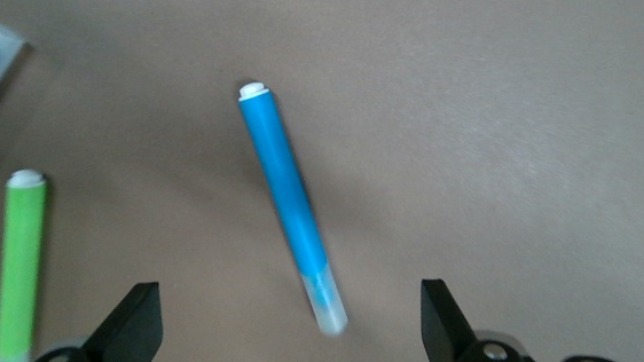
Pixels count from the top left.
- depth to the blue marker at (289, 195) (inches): 8
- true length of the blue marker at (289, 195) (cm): 13
